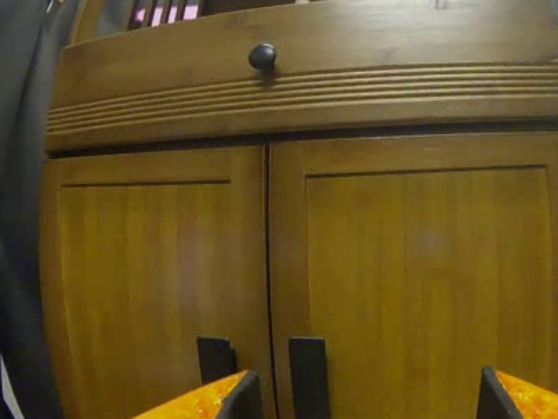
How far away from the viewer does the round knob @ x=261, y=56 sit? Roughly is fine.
around 375 millimeters
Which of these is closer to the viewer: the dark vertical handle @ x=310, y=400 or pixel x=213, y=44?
the dark vertical handle @ x=310, y=400
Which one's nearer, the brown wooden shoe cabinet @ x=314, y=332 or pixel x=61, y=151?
the brown wooden shoe cabinet @ x=314, y=332
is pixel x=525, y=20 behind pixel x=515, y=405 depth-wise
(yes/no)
yes
